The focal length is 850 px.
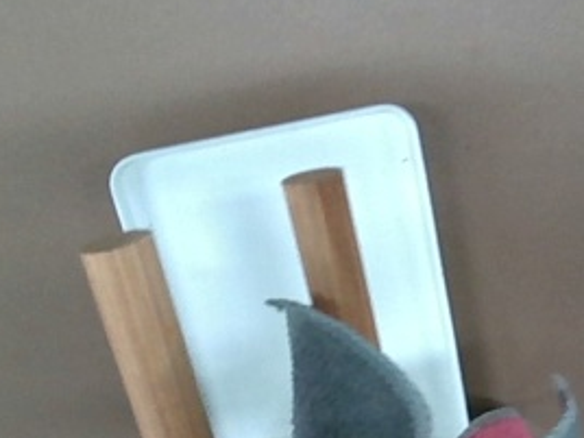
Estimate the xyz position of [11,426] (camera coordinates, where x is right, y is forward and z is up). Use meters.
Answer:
(-0.108, 0.336, -0.081)

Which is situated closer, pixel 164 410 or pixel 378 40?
pixel 164 410

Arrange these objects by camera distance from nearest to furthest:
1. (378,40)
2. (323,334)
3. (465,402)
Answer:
(323,334), (378,40), (465,402)

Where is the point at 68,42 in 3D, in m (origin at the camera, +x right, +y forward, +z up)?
(-0.072, 0.297, 0.057)

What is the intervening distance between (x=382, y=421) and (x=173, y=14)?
0.534 feet

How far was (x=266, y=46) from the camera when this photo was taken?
293 mm

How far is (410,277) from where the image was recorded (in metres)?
0.304

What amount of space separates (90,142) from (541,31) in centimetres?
15.8

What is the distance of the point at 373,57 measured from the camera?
292 mm

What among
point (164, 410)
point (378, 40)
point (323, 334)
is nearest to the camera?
point (164, 410)

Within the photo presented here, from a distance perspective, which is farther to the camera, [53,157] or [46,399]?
[46,399]

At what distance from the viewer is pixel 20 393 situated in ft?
1.088

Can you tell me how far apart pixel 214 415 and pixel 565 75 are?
0.180 m

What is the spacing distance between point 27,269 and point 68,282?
0.60 inches

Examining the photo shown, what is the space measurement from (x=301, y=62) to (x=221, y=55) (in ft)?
0.088

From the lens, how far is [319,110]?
11.69 inches

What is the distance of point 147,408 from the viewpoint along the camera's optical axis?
0.180 metres

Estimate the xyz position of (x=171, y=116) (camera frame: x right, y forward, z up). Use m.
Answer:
(-0.040, 0.301, 0.034)

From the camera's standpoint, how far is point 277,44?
29.3cm

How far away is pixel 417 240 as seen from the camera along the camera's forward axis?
300mm

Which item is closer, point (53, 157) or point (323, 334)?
point (323, 334)

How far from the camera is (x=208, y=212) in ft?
0.999

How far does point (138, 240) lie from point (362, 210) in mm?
135
